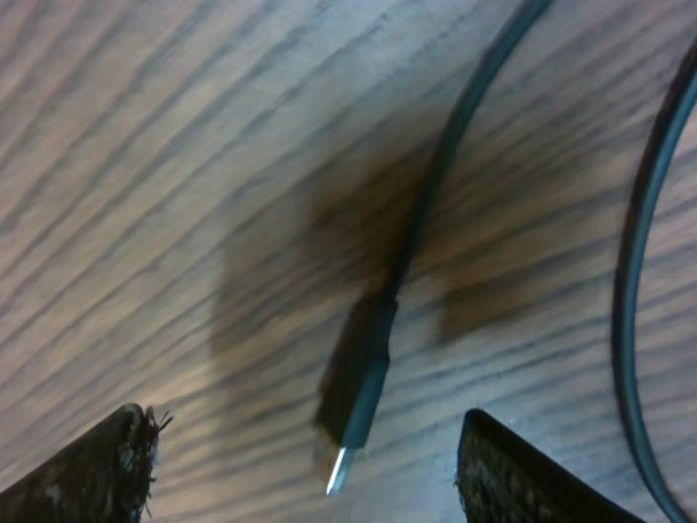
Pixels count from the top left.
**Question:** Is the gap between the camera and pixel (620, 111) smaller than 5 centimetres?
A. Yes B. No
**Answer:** B

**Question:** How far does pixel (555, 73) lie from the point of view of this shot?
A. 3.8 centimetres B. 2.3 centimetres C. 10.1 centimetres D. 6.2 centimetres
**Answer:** C

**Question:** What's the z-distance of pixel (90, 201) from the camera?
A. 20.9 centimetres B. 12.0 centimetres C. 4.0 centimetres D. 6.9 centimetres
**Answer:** B

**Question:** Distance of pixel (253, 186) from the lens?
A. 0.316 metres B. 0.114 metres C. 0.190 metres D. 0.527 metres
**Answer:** B

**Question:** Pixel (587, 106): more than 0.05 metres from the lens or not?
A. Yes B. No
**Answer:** A

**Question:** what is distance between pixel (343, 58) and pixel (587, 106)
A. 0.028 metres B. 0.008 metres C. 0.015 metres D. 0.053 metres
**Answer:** D

